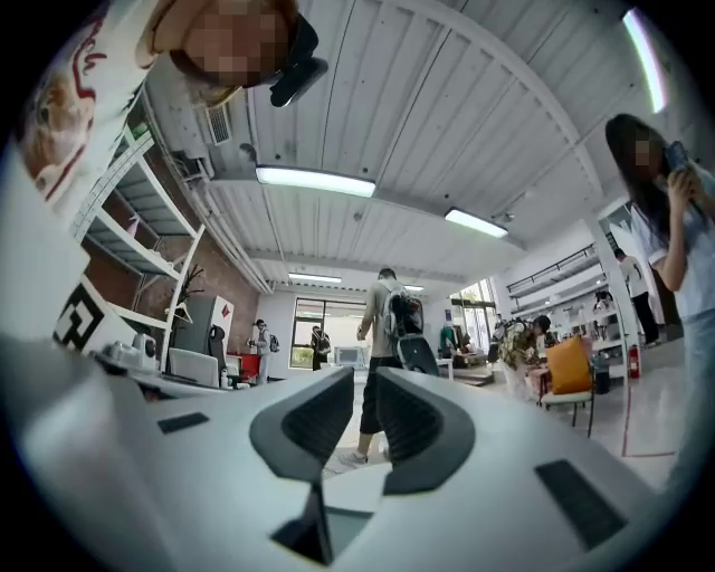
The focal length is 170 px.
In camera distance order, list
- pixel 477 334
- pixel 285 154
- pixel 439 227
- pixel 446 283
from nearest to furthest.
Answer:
pixel 285 154 → pixel 439 227 → pixel 446 283 → pixel 477 334

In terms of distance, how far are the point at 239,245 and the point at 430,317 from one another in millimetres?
5753

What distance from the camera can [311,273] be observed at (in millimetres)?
4395

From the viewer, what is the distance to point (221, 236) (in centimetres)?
221.2

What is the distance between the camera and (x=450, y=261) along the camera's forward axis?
3.821m

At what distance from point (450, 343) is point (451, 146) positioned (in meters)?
5.572

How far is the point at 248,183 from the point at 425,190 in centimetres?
225.7

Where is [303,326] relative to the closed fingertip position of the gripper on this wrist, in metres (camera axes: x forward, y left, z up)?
(4.929, 1.860, -1.266)

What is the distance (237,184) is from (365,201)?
1.658 m

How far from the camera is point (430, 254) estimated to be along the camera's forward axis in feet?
11.577

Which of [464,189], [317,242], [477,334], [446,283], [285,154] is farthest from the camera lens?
[477,334]

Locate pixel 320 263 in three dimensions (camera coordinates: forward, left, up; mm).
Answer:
(3662, 952, 478)

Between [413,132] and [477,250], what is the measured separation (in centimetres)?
291.5

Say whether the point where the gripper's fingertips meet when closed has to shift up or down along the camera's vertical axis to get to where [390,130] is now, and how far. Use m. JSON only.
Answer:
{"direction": "up", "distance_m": 1.607}

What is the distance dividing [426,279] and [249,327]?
5079mm

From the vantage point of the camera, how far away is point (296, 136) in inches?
53.62

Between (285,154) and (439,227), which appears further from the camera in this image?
(439,227)

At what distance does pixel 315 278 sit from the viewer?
12.443ft

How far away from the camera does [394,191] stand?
2.070 metres

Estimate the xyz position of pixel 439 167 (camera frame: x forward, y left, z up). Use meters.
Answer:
(1.681, -0.914, 1.408)

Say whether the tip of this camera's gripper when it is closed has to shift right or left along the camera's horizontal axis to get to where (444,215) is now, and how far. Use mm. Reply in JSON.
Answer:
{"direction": "right", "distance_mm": 1166}

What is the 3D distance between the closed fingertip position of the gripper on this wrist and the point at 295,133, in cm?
213.4

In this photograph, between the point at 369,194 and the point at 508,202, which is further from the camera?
the point at 508,202

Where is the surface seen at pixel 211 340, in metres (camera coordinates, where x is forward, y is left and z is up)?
(1.493, 1.723, -0.633)

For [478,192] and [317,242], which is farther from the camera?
[317,242]

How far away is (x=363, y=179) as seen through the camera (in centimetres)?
156.0

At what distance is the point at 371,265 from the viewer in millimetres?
3976
